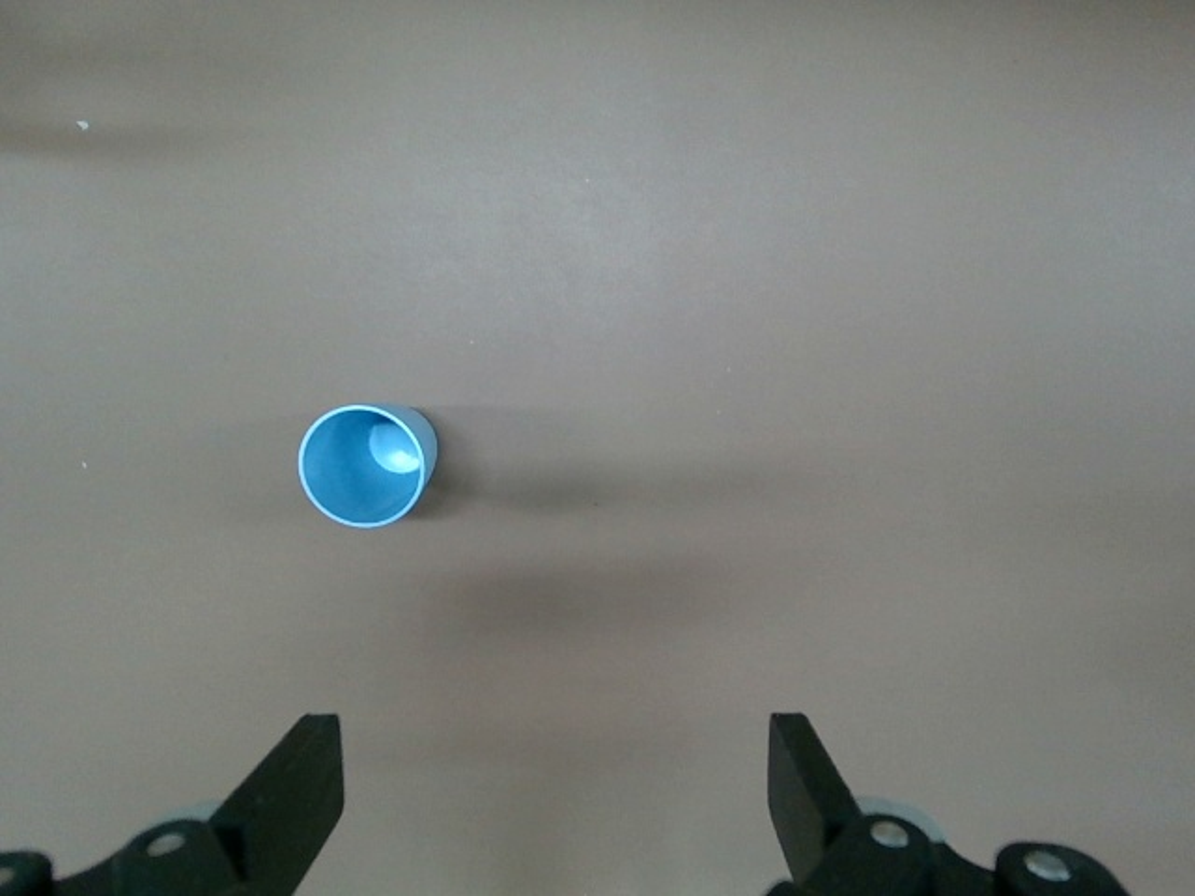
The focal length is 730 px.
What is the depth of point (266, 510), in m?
0.567
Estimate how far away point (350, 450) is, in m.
0.525
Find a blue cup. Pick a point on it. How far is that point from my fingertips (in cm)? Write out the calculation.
Where the fingertips would meet: at (557, 729), depth ~ 16.4 cm
Blue cup: at (366, 456), depth ~ 54.5 cm
Forward = object depth - fingertip depth = 54.5 - 16.4 = 38.1 cm
Right of the fingertips ~ -16.8 cm
Down from the fingertips ~ -6.2 cm
Distance = sqrt(forward**2 + right**2 + down**2) = sqrt(38.1**2 + (-16.8)**2 + (-6.2)**2) = 42.1 cm
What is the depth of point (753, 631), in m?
0.603
